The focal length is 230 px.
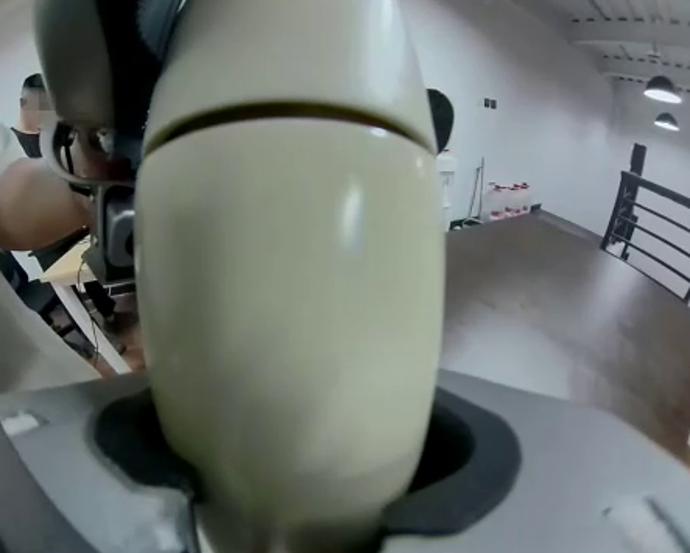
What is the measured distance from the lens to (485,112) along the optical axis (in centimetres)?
195.6

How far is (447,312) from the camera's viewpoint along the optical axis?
0.506 meters

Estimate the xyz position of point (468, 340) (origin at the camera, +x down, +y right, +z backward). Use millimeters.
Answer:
(125, 239, -445)

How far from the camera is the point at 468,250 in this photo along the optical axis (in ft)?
2.368

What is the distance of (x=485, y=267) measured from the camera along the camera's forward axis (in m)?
0.645

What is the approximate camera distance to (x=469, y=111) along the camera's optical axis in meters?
1.888

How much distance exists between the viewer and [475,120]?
196.7 cm

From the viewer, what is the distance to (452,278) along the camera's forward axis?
1.978 ft

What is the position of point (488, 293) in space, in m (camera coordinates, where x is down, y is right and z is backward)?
(0.047, 0.350, -0.555)

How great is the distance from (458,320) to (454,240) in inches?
14.50

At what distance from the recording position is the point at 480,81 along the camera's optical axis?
68.77 inches

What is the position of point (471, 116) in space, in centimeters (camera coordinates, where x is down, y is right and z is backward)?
(-149.8, 130.0, -191.9)

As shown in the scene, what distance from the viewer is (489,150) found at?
222.4 centimetres
